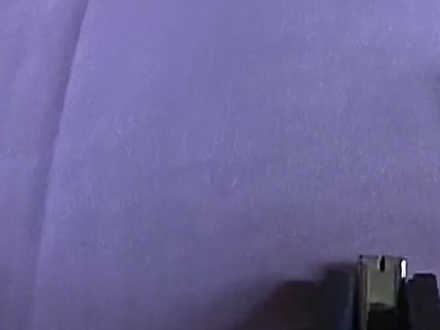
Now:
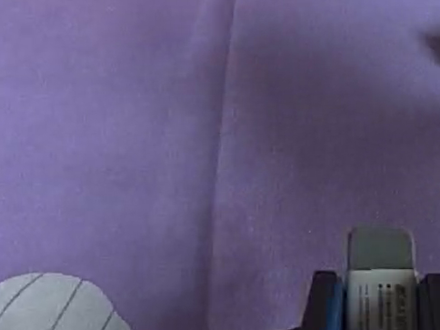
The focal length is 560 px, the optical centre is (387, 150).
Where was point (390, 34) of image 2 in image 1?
out of view
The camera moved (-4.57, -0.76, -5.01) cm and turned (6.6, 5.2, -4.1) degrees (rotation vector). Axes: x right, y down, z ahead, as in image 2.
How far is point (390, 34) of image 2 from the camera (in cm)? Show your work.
Match in image 1: out of view, so can't triangulate
Estimated depth ~ 23.8 cm
